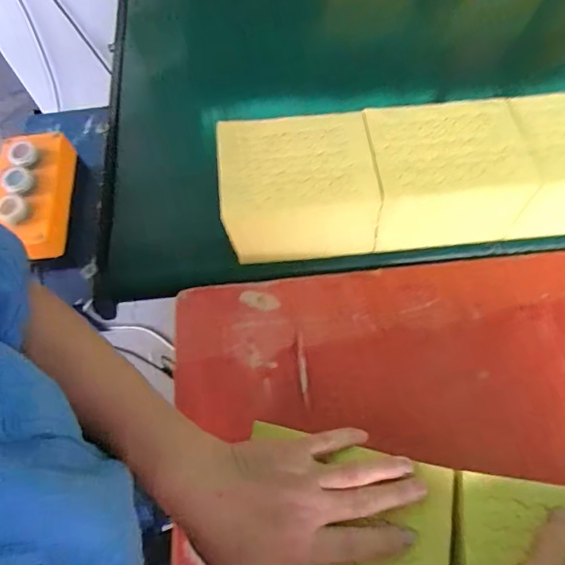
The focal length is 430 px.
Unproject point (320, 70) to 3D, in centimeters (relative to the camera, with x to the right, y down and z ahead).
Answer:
(8.4, -46.5, 94.3)

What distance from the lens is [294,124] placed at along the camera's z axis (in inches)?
18.57

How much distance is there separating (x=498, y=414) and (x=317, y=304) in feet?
0.74

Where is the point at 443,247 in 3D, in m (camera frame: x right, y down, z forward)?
(0.199, -0.043, 0.534)

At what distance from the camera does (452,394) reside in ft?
1.53

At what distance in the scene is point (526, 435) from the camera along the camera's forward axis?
446 mm

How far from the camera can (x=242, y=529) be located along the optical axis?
298 millimetres

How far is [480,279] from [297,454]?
32.5cm

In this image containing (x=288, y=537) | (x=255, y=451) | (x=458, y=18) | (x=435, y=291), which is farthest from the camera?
(x=458, y=18)

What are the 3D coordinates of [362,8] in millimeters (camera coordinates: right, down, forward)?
(152, -524, 822)

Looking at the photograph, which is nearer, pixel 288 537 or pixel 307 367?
pixel 288 537

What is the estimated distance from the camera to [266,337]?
0.49 metres

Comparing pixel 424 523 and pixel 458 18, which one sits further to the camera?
pixel 458 18

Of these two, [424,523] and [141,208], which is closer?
[424,523]

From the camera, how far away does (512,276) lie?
518 mm

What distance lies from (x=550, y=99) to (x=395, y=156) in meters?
0.19

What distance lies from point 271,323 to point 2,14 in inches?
33.10

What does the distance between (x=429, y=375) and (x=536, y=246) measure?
0.22 m

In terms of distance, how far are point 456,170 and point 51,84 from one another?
0.91 metres

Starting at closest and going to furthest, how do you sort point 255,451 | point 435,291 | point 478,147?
point 255,451 → point 478,147 → point 435,291

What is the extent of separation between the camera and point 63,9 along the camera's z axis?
0.82 meters

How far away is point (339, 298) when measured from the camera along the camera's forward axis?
1.654 feet

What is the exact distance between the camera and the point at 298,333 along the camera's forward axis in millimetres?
490
